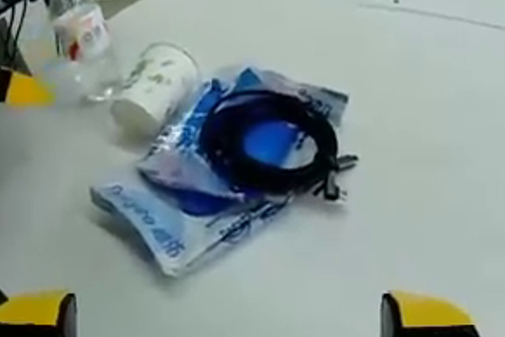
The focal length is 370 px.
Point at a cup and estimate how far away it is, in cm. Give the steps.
Pixel: (155, 89)
Endpoints: (122, 127), (185, 51)
Size in pixels = sqrt((185 - 122)**2 + (127 - 51)**2) = 99 px
Actual size ~ 9.9 cm
Distance = focal length * actual size / size in pixels = 370 * 9.9 / 99 = 37.0 cm
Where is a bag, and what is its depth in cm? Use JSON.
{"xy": [179, 169], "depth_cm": 27.1}
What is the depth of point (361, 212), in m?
0.246
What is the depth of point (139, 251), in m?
0.262
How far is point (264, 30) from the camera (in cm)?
50.0
